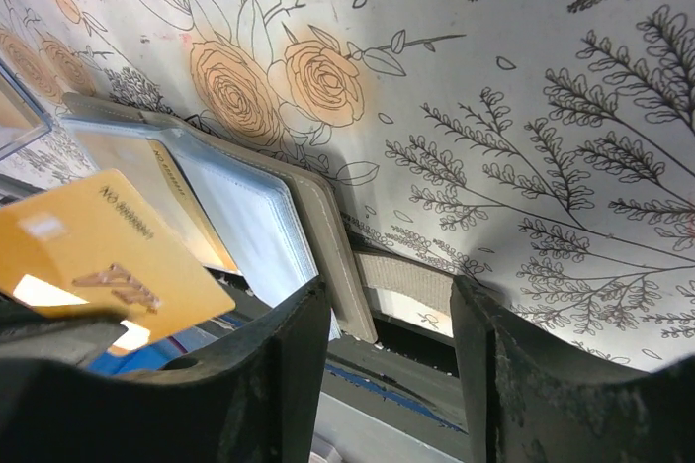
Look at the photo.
In the left-right direction, the orange-yellow credit card seen at <78, 250> is displaced from the claw by 0.111 m left.
